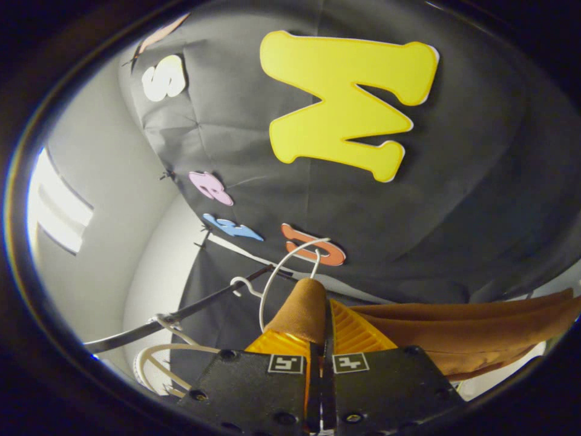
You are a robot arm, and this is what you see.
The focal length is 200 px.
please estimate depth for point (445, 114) 19.1 cm
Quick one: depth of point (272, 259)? 115.9 cm
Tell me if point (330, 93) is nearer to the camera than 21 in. Yes
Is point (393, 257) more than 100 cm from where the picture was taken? No
